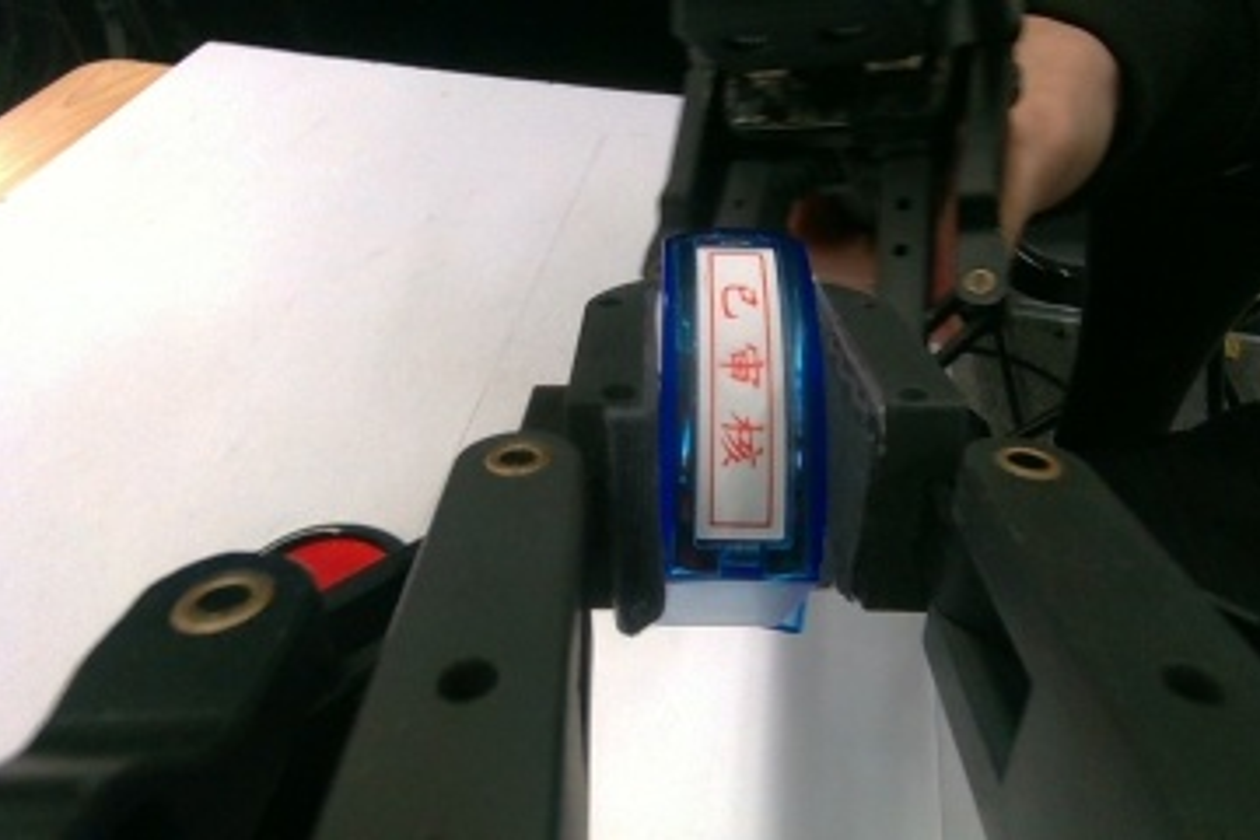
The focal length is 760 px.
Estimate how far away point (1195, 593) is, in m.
0.061
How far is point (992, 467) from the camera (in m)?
0.078
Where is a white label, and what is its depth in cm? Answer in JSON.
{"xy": [736, 295], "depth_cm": 10.6}
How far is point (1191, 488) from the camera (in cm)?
30.9
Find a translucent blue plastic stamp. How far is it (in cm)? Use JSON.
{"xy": [743, 449], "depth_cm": 10.1}
